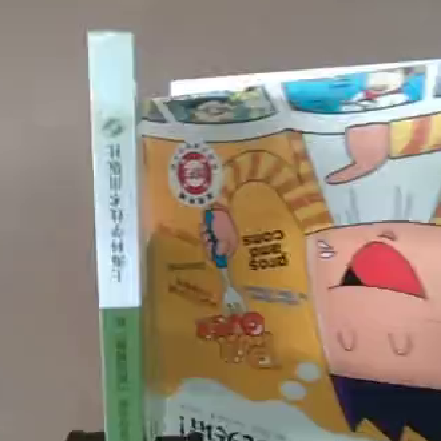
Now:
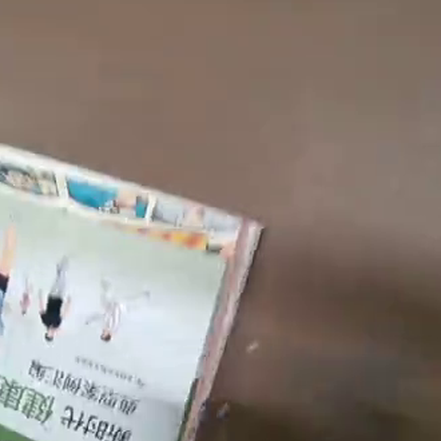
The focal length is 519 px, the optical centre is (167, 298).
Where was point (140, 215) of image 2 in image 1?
[415, 97]
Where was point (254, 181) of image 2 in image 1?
out of view
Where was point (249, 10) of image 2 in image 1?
out of view
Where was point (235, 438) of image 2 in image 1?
out of view
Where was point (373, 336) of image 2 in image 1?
out of view
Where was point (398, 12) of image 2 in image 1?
out of view
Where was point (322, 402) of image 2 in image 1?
out of view
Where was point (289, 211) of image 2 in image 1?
out of view
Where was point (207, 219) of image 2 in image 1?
out of view
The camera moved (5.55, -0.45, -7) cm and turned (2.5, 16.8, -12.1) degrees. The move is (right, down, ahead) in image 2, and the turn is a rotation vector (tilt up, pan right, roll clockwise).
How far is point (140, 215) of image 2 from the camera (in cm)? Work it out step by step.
In image 1: (415, 97)
Lens distortion: small
Corrected for the turn = (415, 97) rotated by (-2.5, -16.8, 12.1) degrees = (275, 175)
Shift in x = 275 - 140 = 135 px
Pixels from centre = 275 - 167 = 108 px
Depth = (focal length * move right - pixels from centre * move ahead) / shift = (519 * 5.55 - 108 * (-7)) / 135 = (2880.45 - (-756)) / 135 = 3636.45 / 135 = 26.9 cm
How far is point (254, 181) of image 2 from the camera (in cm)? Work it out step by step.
In image 1: out of view, so can't triangulate
Estimated depth ≈ 26.5 cm
